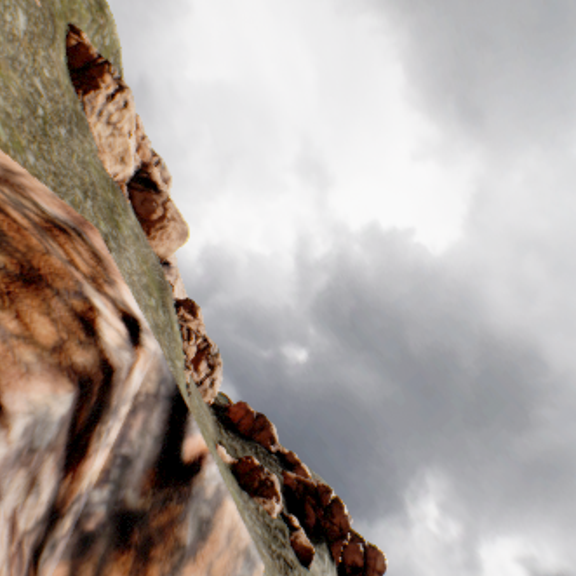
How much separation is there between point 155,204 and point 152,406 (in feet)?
204

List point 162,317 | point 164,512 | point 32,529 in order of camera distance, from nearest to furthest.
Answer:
point 32,529, point 164,512, point 162,317

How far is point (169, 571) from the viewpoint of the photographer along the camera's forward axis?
5.21 m

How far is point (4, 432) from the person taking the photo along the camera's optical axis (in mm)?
2962

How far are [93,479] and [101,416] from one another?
56cm

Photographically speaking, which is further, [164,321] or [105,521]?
[164,321]

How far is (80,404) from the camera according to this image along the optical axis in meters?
3.80

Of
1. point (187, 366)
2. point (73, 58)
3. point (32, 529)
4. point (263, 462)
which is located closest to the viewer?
point (32, 529)

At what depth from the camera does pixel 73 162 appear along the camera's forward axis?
4499cm

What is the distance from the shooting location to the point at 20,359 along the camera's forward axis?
3.37m

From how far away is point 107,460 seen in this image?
4.64 metres

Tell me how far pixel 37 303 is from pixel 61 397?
0.68m

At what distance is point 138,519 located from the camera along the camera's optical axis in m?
4.91

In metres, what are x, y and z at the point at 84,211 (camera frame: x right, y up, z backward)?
(-13.58, 5.35, -40.96)

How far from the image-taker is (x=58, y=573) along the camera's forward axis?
14.0 ft

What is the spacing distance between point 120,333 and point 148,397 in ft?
2.36

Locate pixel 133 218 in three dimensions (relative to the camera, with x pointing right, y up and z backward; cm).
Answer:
(-1483, 701, -5831)

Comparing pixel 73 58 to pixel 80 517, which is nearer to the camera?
pixel 80 517

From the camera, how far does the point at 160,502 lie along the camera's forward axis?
16.8ft

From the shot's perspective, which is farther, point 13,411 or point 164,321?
point 164,321

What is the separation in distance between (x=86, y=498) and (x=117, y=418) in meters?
0.59

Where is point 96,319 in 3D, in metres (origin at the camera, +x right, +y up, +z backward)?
(-1.36, -0.22, -4.40)

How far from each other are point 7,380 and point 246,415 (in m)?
71.0
